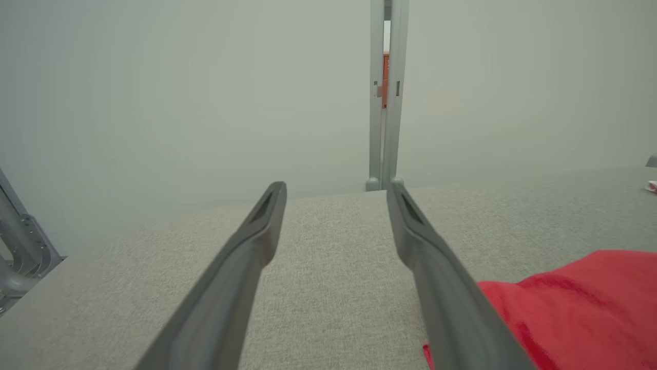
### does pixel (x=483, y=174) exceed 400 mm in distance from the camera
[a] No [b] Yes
b

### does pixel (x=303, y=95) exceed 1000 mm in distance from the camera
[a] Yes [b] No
b

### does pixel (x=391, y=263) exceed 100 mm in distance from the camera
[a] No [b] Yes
b

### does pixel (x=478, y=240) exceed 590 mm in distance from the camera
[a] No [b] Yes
a

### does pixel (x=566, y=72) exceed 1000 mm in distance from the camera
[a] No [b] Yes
a

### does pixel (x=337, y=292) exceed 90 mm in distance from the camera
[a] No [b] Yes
b

